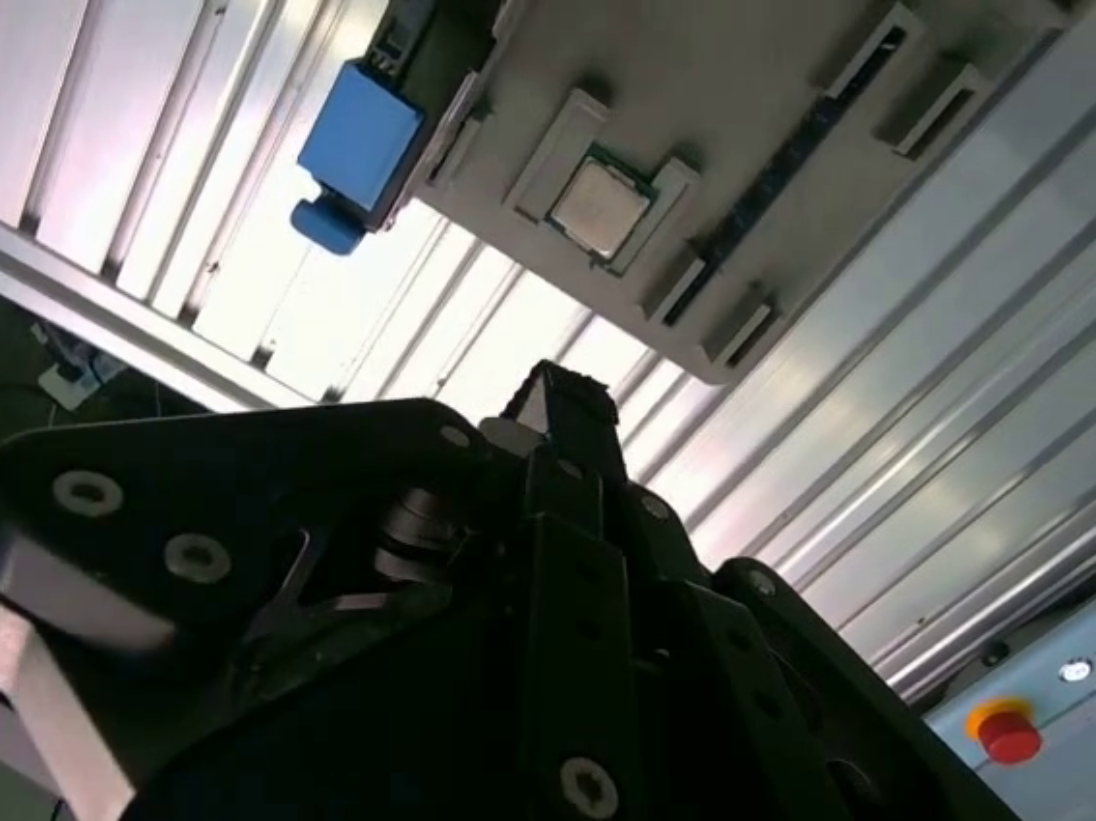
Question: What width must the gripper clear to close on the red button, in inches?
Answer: 1.1 inches

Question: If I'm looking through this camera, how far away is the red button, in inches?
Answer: 16.3 inches

